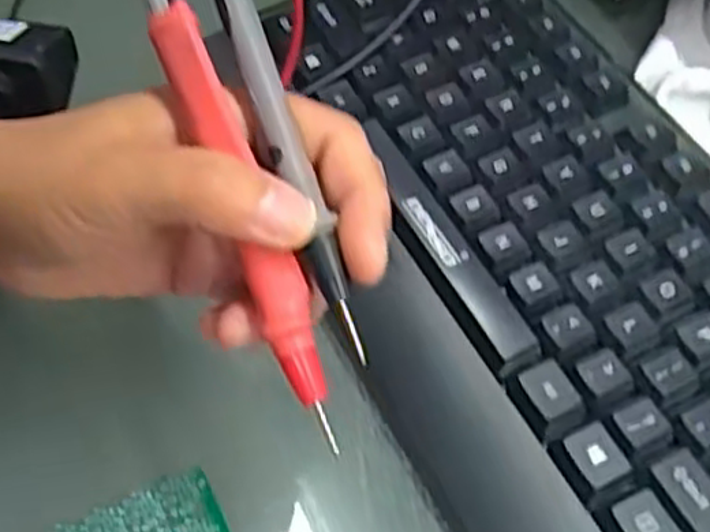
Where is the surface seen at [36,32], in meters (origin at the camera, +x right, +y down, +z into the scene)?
(-0.106, -0.078, 0.278)

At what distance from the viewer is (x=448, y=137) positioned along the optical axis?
0.362 m

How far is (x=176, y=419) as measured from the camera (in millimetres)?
328

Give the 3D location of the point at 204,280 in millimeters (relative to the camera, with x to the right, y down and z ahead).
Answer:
(-49, 4, 278)

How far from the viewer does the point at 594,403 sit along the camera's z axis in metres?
0.312

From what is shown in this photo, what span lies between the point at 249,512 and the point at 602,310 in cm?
14.4

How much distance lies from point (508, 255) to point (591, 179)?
0.162 ft

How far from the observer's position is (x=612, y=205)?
34.8cm

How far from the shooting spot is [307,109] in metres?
0.238

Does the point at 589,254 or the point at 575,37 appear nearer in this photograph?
the point at 589,254

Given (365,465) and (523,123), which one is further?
(523,123)

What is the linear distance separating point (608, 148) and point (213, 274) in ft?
0.578

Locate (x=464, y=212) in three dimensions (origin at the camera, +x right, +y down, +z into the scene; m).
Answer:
(0.040, -0.022, 0.343)

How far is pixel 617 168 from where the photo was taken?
35.7 centimetres

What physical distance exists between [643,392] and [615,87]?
0.443ft

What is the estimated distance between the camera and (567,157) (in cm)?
35.9

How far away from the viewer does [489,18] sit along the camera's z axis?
395 millimetres

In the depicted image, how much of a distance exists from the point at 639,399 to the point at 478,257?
0.071 metres

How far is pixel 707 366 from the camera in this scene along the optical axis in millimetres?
319

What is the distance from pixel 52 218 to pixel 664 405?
0.682ft
